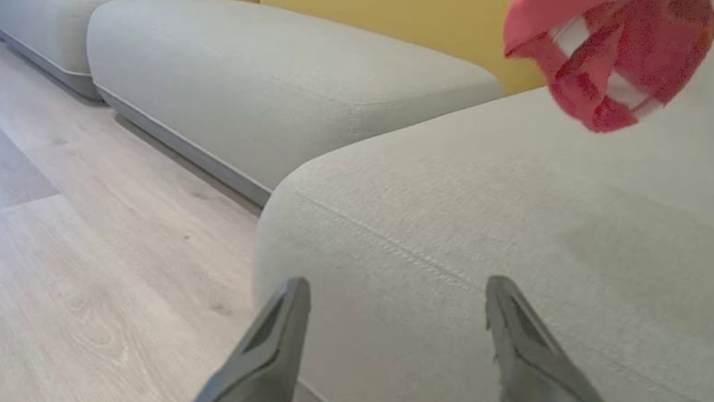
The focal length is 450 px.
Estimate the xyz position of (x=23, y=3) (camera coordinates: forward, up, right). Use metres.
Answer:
(1.756, 0.714, -1.205)

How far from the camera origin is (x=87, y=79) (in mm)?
1567

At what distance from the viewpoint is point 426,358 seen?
14.28 inches

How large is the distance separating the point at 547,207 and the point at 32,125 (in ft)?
5.140

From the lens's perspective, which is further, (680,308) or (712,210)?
(712,210)

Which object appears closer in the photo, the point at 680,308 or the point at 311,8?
the point at 680,308

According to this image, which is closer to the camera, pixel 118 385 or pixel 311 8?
pixel 118 385

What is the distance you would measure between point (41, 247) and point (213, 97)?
44.7 cm

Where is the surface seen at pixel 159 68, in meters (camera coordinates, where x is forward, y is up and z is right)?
(1.161, 0.319, -0.476)

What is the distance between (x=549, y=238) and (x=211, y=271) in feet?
2.243

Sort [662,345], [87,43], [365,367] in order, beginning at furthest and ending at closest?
[87,43], [365,367], [662,345]

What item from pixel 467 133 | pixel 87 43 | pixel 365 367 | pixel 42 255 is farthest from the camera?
pixel 87 43

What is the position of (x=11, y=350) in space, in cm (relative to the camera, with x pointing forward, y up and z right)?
(68.7, -22.2, -51.3)

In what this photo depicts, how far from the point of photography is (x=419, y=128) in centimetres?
60.8

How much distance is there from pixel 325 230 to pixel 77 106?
1519 mm

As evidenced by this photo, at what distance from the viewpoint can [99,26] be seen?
138.6 cm

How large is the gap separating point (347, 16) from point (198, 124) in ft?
2.134

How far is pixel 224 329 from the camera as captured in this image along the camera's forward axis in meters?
0.745

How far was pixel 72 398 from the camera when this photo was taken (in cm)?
61.8

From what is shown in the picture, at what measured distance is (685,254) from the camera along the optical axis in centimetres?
34.7

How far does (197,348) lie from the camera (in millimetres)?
708

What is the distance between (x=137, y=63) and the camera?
4.077ft

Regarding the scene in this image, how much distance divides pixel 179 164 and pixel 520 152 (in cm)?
101.5
